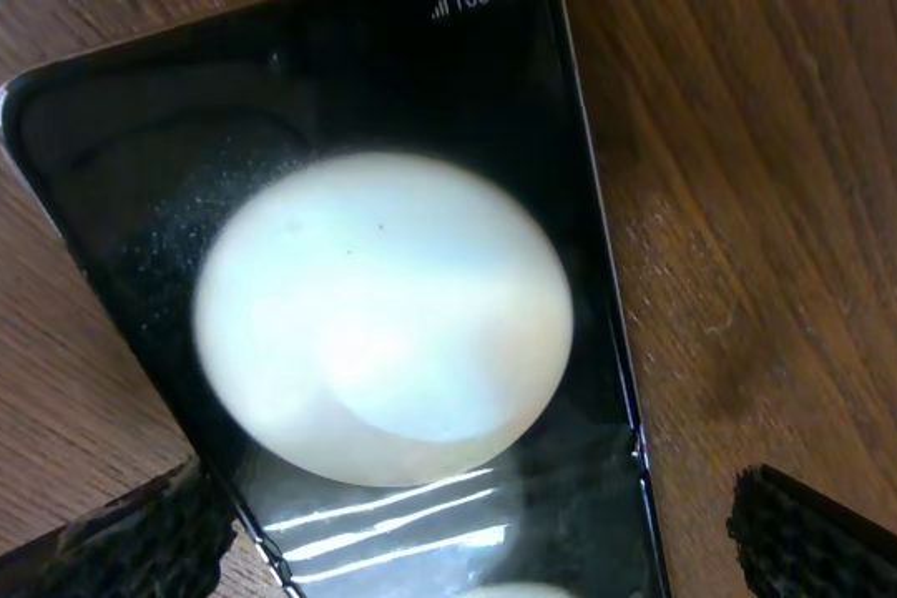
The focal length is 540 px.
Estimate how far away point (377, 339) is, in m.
0.080
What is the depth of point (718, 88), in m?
0.082
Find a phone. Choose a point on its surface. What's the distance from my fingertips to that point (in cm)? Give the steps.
Where the fingertips would meet: at (488, 491), depth ≈ 9.5 cm
Phone: at (151, 127), depth ≈ 7.2 cm
Ahead = object depth - fingertip depth = 7.2 - 9.5 = -2.3 cm
Right of the fingertips ≈ -4.5 cm
Down from the fingertips ≈ -5.7 cm
Distance = √(ahead² + right² + down²) = √((-2.3)² + (-4.5)² + (-5.7)²) = 7.6 cm
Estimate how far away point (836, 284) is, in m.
0.097
